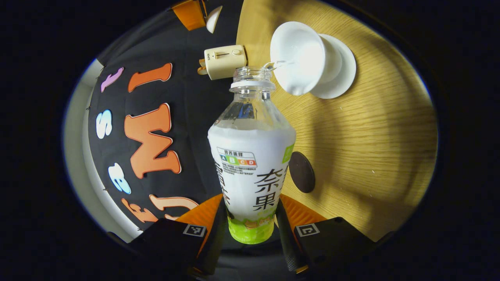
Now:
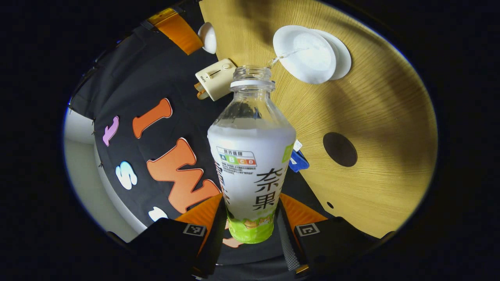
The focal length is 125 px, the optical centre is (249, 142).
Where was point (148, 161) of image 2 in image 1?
[127, 116]
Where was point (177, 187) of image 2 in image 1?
[143, 149]
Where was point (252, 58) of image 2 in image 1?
[261, 52]
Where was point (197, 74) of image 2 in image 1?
[206, 50]
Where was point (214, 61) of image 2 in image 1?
[229, 44]
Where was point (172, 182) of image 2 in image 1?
[140, 143]
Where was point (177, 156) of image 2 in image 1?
[155, 119]
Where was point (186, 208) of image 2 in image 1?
[144, 174]
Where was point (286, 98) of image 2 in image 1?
[273, 100]
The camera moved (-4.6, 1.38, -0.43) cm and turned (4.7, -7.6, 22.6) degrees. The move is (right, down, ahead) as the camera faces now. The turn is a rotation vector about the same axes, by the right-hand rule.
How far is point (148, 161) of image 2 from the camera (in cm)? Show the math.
Same point in image 1: (127, 116)
Lens distortion: too large to triangulate
Depth by eye ≈ 48.9 cm
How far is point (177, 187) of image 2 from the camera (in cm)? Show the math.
Same point in image 1: (143, 149)
Lens distortion: too large to triangulate
Depth by eye ≈ 48.7 cm
